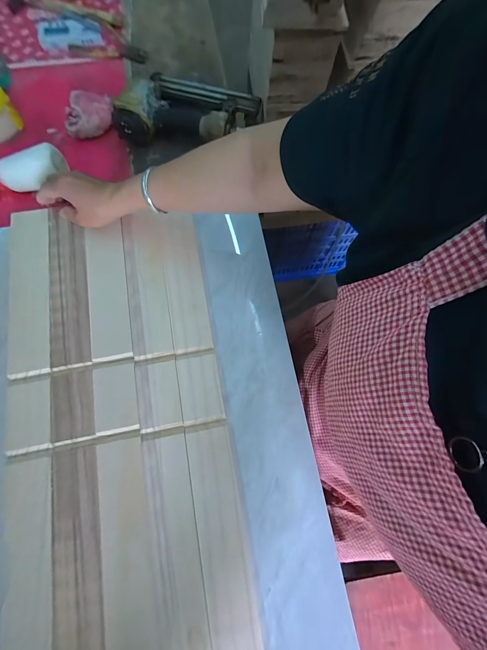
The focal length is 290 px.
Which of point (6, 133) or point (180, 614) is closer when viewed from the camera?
point (180, 614)

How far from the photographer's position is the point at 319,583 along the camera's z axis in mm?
347

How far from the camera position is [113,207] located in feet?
1.348

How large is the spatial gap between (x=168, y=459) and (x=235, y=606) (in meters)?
0.182

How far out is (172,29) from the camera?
626 millimetres

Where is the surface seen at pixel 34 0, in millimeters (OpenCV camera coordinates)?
(-454, -704, 625)

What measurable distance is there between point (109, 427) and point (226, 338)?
0.656 feet

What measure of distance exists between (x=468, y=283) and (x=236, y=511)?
1.164 ft

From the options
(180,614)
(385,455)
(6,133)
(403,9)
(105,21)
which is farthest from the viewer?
(105,21)

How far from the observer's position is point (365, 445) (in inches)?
8.21

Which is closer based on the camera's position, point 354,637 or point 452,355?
point 452,355

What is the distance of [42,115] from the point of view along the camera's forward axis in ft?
1.998

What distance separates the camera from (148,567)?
0.336 meters

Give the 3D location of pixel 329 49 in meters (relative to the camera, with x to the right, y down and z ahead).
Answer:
(0.130, -0.419, 0.437)

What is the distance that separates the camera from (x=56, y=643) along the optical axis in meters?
0.315

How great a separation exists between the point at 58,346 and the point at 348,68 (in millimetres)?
623

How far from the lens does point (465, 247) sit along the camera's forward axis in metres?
0.159

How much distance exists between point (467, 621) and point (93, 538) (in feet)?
1.246

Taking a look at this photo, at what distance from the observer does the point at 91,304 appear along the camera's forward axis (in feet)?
1.403

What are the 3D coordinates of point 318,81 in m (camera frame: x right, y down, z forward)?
(0.125, -0.406, 0.479)

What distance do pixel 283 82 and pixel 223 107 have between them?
115 mm

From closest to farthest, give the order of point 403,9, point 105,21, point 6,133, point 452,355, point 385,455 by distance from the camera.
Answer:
point 452,355, point 385,455, point 403,9, point 6,133, point 105,21

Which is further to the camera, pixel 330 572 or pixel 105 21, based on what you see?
pixel 105 21
